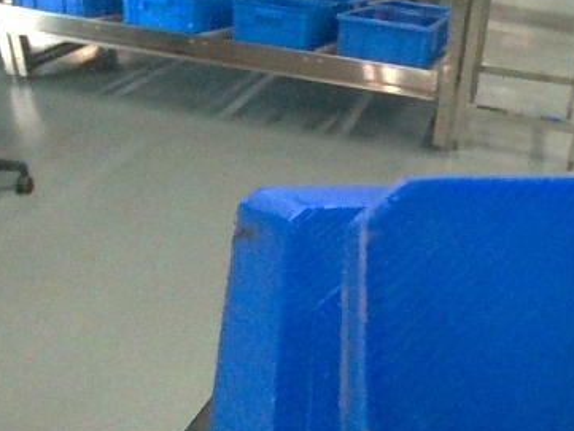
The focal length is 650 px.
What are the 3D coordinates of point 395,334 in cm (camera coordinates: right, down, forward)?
(1.0, 1.1, 5.8)

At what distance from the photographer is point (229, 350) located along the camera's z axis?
66 millimetres

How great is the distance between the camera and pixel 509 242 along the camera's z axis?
0.199 ft

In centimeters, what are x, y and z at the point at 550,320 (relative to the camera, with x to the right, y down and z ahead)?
(2.5, 1.0, 5.9)

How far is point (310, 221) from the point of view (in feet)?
0.22

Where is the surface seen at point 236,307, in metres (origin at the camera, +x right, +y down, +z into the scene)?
(-0.005, 0.010, 0.068)

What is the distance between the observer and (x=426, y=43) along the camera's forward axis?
7.422ft

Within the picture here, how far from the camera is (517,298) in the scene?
60 mm

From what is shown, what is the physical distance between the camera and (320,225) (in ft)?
0.22

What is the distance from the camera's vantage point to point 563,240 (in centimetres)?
6.1

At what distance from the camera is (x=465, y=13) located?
225.8 centimetres

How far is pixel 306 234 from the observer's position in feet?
0.22
